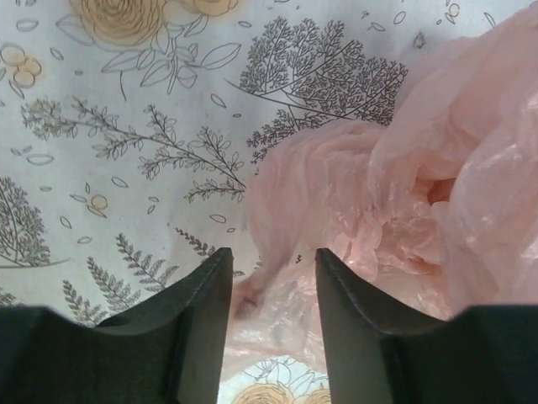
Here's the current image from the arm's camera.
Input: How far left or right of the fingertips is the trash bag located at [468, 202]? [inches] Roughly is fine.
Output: 2 inches right
